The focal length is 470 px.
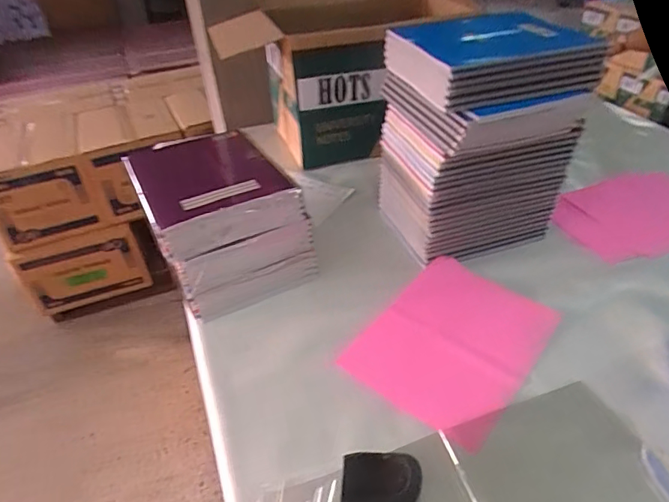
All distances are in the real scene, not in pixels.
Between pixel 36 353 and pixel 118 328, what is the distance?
25.1 centimetres

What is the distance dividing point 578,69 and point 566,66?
0.017 metres

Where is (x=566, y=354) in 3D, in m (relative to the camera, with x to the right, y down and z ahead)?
(0.311, 0.139, 0.633)

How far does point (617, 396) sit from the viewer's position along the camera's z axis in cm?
58.8

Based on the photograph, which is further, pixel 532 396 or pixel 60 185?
pixel 60 185

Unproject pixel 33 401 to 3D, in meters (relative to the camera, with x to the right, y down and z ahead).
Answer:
(-0.909, 0.454, 1.461)

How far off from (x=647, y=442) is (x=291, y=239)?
1.709 feet

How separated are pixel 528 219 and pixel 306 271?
14.59 inches

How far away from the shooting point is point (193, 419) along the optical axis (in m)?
1.467

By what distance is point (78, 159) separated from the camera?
4.422ft

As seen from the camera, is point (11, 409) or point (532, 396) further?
point (11, 409)

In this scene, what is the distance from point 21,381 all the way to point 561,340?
156.0 cm

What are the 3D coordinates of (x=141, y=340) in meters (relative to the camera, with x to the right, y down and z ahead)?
(-0.657, 0.304, 1.637)

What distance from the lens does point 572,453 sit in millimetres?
553

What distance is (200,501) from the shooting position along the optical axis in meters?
1.269

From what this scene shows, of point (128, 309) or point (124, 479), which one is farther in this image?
point (128, 309)

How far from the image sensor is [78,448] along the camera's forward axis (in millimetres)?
1398

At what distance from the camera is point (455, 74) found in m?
0.560

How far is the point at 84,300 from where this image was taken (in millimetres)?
1642

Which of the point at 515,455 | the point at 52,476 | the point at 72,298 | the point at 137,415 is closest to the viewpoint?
the point at 515,455

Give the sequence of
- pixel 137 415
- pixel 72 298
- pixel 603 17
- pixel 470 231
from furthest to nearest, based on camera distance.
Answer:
pixel 603 17, pixel 72 298, pixel 137 415, pixel 470 231

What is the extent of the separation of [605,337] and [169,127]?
1.373 metres

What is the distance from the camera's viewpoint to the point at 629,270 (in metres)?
0.724
